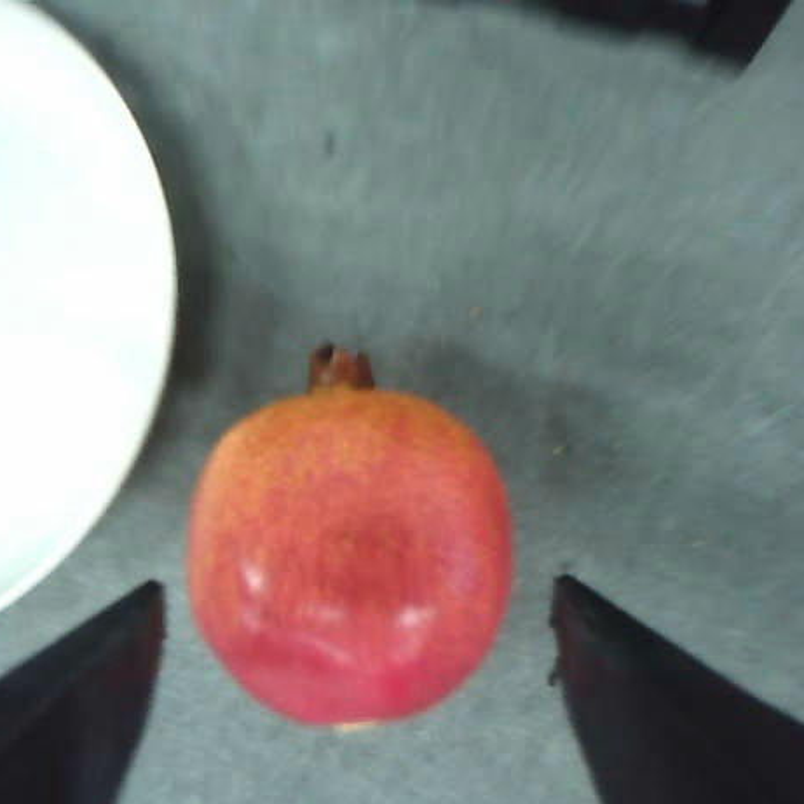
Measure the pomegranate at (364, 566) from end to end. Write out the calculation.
Actual span ≈ 7.2 cm
Edges: (228, 430), (470, 672)
Apparent span = √((470 − 228)² + (672 − 430)²) = 342 px
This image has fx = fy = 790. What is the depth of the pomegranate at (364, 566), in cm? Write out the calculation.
Distance = focal length × actual span ÷ apparent span = 790 × 7.2 ÷ 342 = 16.6 cm
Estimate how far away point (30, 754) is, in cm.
8.2
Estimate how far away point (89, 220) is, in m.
0.235
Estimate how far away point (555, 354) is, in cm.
22.2
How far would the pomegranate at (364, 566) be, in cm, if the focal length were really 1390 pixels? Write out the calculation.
Distance = focal length × actual span ÷ apparent span = 1390 × 7.2 ÷ 342 = 29.3 cm
